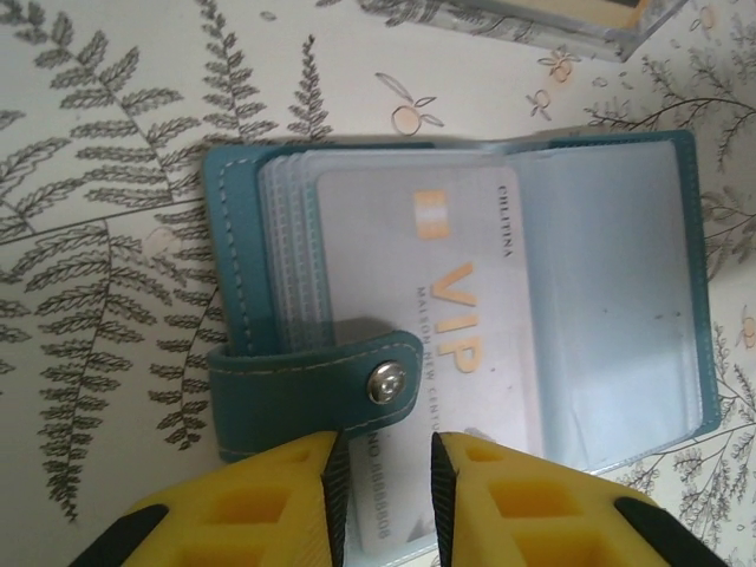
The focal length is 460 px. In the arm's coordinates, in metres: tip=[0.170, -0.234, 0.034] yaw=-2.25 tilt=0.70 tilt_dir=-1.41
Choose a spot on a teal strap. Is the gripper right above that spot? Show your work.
Teal strap: pixel (272, 401)
Going straight down, the gripper lands at: (369, 441)
Error right in the picture ≈ -0.023 m
Error up in the picture ≈ 0.012 m
Picture right, in the arm's axes = (cos(yaw), sin(yaw)) = (cos(-2.25), sin(-2.25)) = (-0.628, -0.778)
Picture up, in the arm's axes = (-sin(yaw), cos(yaw)) = (0.778, -0.628)
Move = error right × picture right + error up × picture up = -0.023 × (-0.628, -0.778) + 0.012 × (0.778, -0.628) = (0.024, 0.010) m
Goal = tip + move = (0.170, -0.234) + (0.024, 0.010) = (0.194, -0.224) m
Distance to move = √(0.024² + 0.010²) = 0.026 m
Lined up (within 0.02 m)? 0.026 ≥ 0.02, so no
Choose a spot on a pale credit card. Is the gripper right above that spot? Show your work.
Pale credit card: pixel (423, 245)
Going straight down, the gripper lands at: (369, 441)
Error right in the picture ≈ 0.014 m
Error up in the picture ≈ 0.045 m
Picture right, in the arm's axes = (cos(yaw), sin(yaw)) = (cos(-2.25), sin(-2.25)) = (-0.628, -0.778)
Picture up, in the arm's axes = (-sin(yaw), cos(yaw)) = (0.778, -0.628)
Move = error right × picture right + error up × picture up = 0.014 × (-0.628, -0.778) + 0.045 × (0.778, -0.628) = (0.026, -0.039) m
Goal = tip + move = (0.170, -0.234) + (0.026, -0.039) = (0.196, -0.273) m
Distance to move = √(0.026² + (-0.039)²) = 0.047 m
Lined up (within 0.02 m)? 0.047 ≥ 0.02, so no
